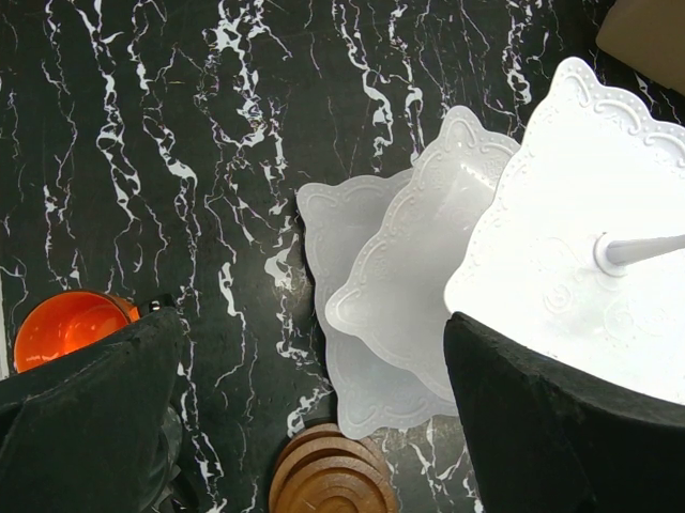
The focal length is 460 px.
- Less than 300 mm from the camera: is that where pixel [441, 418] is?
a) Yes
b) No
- b
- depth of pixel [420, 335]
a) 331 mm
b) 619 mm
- a
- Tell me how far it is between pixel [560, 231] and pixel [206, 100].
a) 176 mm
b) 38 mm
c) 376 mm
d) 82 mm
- c
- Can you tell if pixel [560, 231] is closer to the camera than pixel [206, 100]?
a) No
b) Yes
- b
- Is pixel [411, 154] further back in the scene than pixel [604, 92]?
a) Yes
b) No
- a
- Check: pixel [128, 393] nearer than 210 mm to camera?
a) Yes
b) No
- a
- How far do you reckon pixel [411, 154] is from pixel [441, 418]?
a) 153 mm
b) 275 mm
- b
